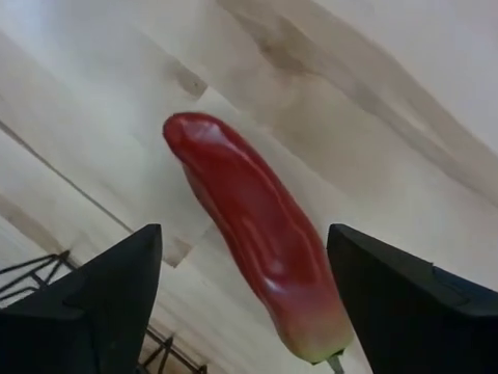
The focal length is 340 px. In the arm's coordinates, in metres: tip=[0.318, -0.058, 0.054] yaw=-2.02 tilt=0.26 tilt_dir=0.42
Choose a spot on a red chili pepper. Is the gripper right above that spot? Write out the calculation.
Red chili pepper: pixel (253, 234)
Where the gripper would land: (260, 217)
Offset right in the picture ≈ -0.003 m
Offset up in the picture ≈ -0.007 m
Picture right, in the arm's axes = (cos(yaw), sin(yaw)) = (cos(-2.02), sin(-2.02)) = (-0.434, -0.901)
Picture up, in the arm's axes = (-sin(yaw), cos(yaw)) = (0.901, -0.434)
Move = offset right * picture right + offset up * picture up = -0.003 * (-0.434, -0.901) + (-0.007) * (0.901, -0.434) = (-0.005, 0.006) m
Target = tip + move = (0.318, -0.058) + (-0.005, 0.006) = (0.313, -0.052) m
Distance to move = sqrt((-0.005)^2 + 0.006^2) = 0.008 m
Lined up (within 0.02 m)? 0.008 < 0.02, so yes
